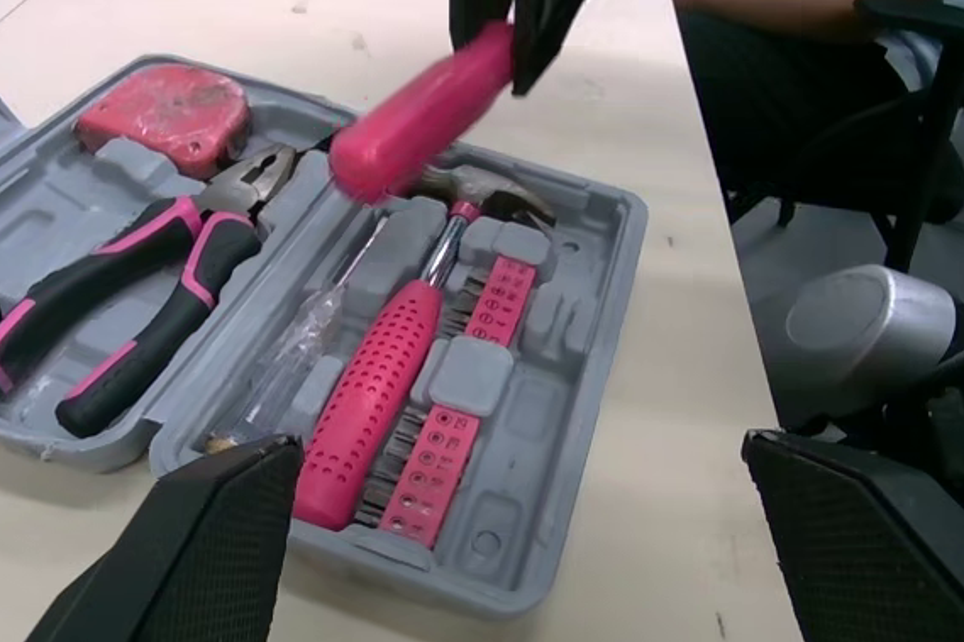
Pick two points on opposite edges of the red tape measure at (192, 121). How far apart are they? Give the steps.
Actual span ~ 6.0 cm
Edge pixels: (102, 97), (243, 135)
Apparent span = sqrt((243 - 102)**2 + (135 - 97)**2) = 146 px
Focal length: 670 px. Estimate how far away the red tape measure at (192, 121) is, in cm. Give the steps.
Depth = focal length * actual span / apparent span = 670 * 6.0 / 146 = 27.5 cm
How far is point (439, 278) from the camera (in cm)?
25.1
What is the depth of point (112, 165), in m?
0.264
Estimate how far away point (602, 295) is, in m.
0.253
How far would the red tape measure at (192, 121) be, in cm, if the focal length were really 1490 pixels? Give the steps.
Depth = focal length * actual span / apparent span = 1490 * 6.0 / 146 = 61.2 cm
